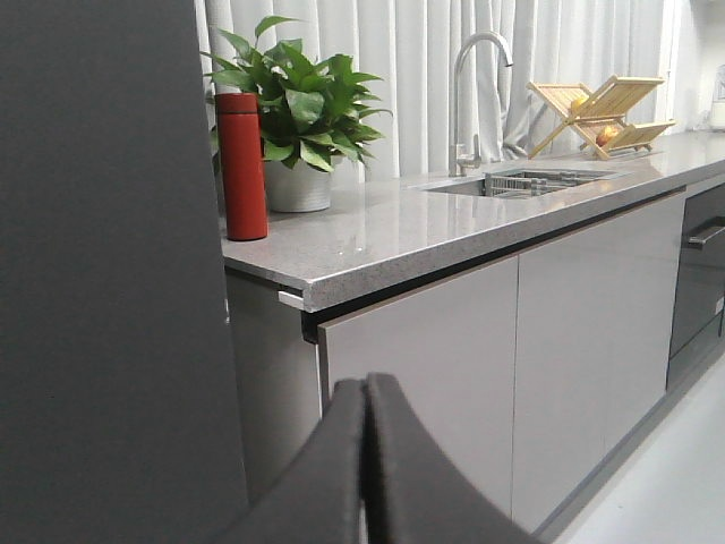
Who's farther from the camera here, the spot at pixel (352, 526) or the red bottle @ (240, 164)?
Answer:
red bottle @ (240, 164)
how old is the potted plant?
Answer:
can't tell from the photo
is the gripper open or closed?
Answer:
it looks closed, though the dark fingers at the bottom are blurry.
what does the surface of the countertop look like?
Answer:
shiny grey with fine speckles
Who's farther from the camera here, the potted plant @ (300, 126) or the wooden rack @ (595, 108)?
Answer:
wooden rack
